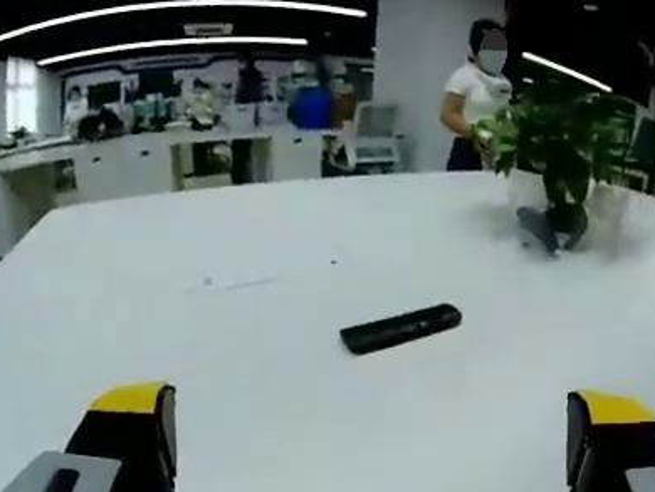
> Next: depth of the person at (x=476, y=103) minus depth of the black remote control at (x=400, y=328).
(A) 1.0m (B) 0.3m (C) 1.9m (D) 0.6m
A
> From where this photo was taken, how far away is the surface at (x=445, y=76)?
(A) 2.5m (B) 3.9m (C) 1.6m (D) 1.0m
A
> How far from the black remote control at (x=400, y=328) is the white table at (x=239, y=455)?
(A) 0.2m (B) 0.4m
A
> How far does the surface at (x=380, y=89) sit from the person at (x=476, y=103)?
(A) 3.5m (B) 2.0m
B
> camera distance: the white table at (x=239, y=455) less than the surface at (x=356, y=56)?
(A) Yes (B) No
A
> What's the camera depth reading for the surface at (x=489, y=89)?
(A) 7.8m (B) 2.5m (C) 1.4m (D) 4.4m
C
> What's the depth to the surface at (x=615, y=219)?
(A) 0.3m (B) 0.1m (C) 0.2m (D) 0.6m
D
> distance camera the surface at (x=556, y=469)
(A) 0.3m (B) 0.2m
B
